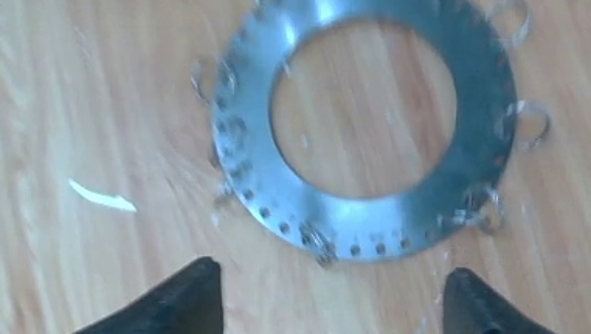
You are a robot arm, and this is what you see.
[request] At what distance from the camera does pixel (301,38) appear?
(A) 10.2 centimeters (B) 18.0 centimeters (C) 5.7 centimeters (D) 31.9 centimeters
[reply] (D)
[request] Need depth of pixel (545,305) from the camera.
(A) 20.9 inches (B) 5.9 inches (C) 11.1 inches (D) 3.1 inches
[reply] (C)
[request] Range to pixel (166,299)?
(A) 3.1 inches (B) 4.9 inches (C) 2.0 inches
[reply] (B)
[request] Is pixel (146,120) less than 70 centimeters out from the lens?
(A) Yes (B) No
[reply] (A)
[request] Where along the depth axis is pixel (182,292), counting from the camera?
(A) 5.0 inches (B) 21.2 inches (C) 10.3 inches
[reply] (A)
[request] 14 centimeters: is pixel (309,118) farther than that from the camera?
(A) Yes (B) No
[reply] (A)
